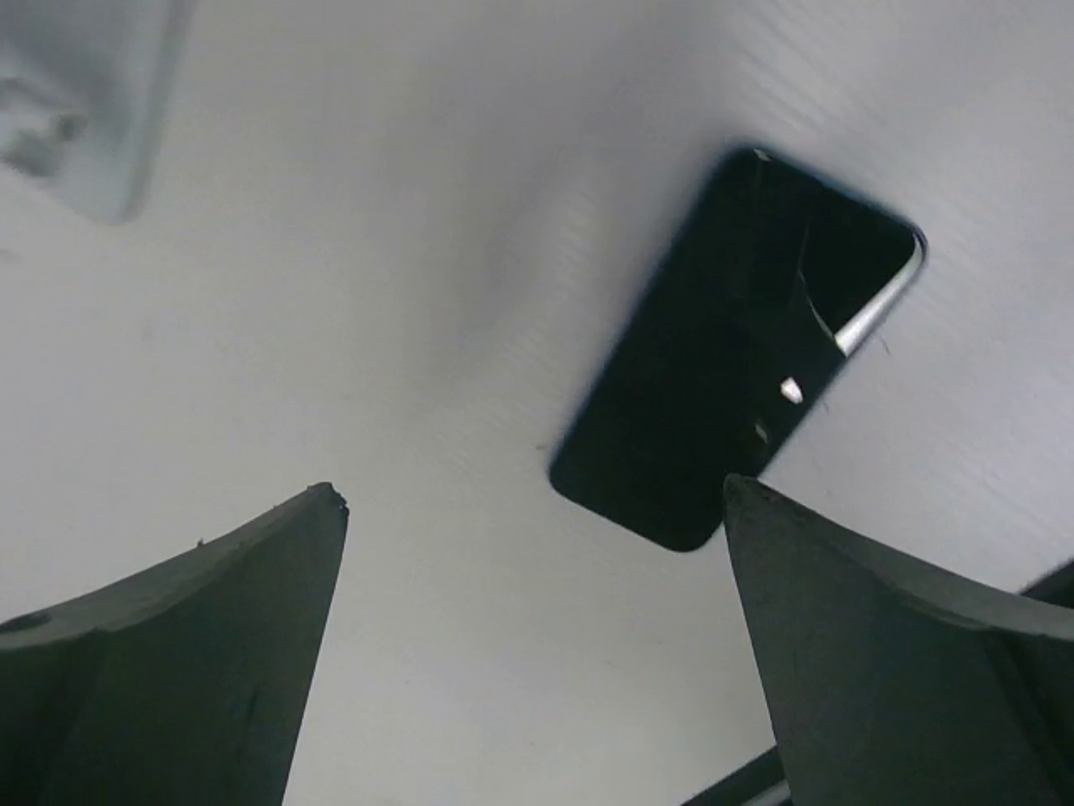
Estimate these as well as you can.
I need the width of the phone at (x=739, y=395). 6.9 centimeters or so.
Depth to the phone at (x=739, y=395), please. Depth: 23.1 centimeters.
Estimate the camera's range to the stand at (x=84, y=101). 24.2 centimeters from the camera.
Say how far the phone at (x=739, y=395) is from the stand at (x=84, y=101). Estimated: 26.4 centimeters.
